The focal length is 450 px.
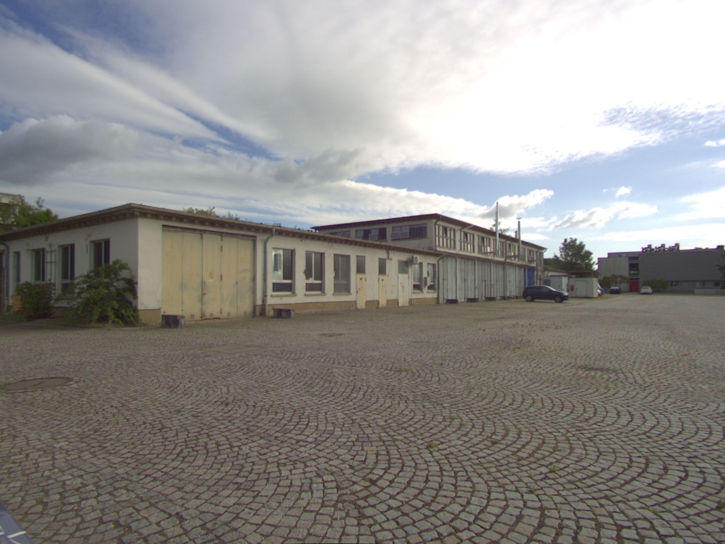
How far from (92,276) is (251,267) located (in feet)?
21.4

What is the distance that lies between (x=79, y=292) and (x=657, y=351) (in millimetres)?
17108

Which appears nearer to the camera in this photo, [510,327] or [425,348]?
[425,348]

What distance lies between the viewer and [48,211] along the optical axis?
186 feet

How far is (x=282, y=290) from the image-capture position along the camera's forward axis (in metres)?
22.4

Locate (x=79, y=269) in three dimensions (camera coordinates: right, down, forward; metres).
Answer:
(-11.89, -0.12, 18.35)

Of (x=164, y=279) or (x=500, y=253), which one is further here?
(x=500, y=253)

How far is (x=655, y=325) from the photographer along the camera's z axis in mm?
17560

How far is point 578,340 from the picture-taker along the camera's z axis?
1223 cm

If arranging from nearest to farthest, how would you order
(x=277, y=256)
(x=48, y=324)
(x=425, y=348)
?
1. (x=425, y=348)
2. (x=48, y=324)
3. (x=277, y=256)

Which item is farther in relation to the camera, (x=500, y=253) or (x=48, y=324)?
(x=500, y=253)

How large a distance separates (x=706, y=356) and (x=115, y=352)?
12296 mm

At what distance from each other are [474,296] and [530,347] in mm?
36344

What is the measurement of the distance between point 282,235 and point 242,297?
12.2ft

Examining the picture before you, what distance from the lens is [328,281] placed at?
25.3 meters

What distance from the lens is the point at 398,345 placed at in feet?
36.4

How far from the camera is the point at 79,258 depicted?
18.3 m

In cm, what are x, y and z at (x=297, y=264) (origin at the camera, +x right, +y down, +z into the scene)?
(-336, -39, 2313)

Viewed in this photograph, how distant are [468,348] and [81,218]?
50.4 feet

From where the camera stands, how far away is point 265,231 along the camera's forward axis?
2111cm

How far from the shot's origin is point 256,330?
14967mm

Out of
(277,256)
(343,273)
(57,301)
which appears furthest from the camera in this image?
(343,273)

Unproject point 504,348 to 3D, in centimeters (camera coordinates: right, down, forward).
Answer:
(324, 170, 1060)
